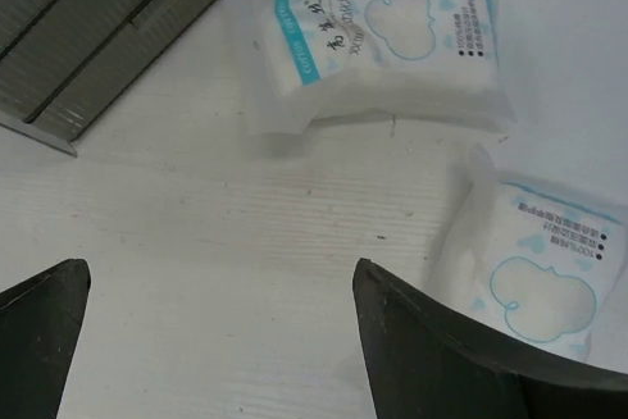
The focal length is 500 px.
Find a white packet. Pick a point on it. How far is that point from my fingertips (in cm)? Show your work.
Where the fingertips would meet: pixel (220, 273), depth: about 14.9 cm
White packet: pixel (404, 49), depth: about 26.6 cm
Ahead = object depth - fingertip depth = 26.6 - 14.9 = 11.7 cm
Right of the fingertips: about 9.3 cm
Down from the fingertips: about -10.6 cm
Straight-line distance = sqrt(ahead^2 + right^2 + down^2) = sqrt(11.7^2 + 9.3^2 + (-10.6)^2) = 18.3 cm
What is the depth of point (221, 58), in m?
0.335
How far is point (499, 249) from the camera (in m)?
0.248
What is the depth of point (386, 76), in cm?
27.1
